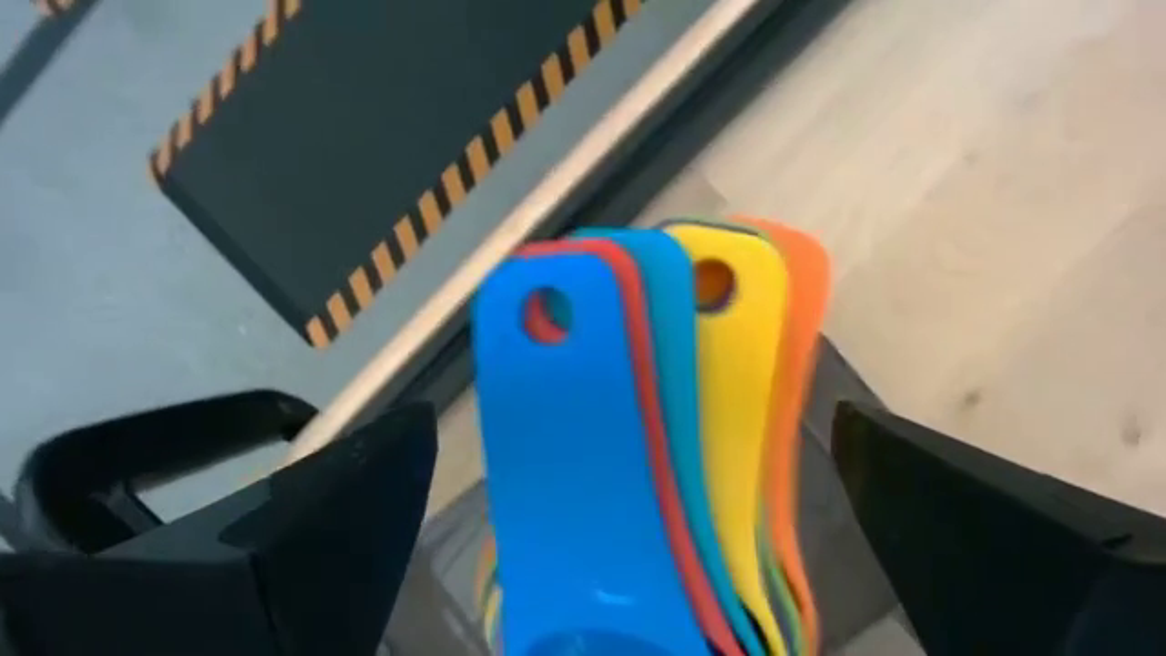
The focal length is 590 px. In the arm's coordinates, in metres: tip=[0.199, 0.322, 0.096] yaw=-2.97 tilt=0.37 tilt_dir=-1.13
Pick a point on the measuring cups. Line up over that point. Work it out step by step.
Measuring cups: at (638, 438)
Spot straight below the gripper: (642, 436)
Error right in the picture ≈ -0.001 m
Error up in the picture ≈ -0.001 m
Picture right, in the arm's axes = (cos(yaw), sin(yaw)) = (cos(-2.97), sin(-2.97)) = (-0.985, -0.171)
Picture up, in the arm's axes = (-sin(yaw), cos(yaw)) = (0.171, -0.985)
Move = error right × picture right + error up × picture up = -0.001 × (-0.985, -0.171) + (-0.001) × (0.171, -0.985) = (0.001, 0.001) m
New position = tip + move = (0.199, 0.322) + (0.001, 0.001) = (0.200, 0.323) m
Length of the move = √(0.001² + 0.001²) = 0.001 m
Lined up before the move (within 0.02 m)? 0.001 < 0.02, so yes
